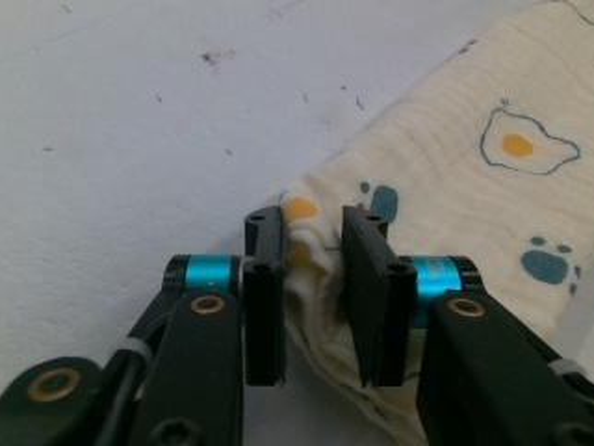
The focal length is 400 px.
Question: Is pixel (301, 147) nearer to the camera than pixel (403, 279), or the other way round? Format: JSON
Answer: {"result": "pixel (403, 279)"}

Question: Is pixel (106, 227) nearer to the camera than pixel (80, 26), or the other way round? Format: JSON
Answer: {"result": "pixel (106, 227)"}

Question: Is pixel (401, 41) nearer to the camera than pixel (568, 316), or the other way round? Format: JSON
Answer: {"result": "pixel (568, 316)"}

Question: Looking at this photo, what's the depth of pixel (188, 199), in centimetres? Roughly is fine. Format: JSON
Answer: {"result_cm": 12}

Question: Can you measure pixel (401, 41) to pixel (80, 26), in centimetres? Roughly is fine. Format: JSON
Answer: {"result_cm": 13}

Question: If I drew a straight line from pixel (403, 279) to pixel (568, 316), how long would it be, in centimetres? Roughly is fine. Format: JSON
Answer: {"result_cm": 8}

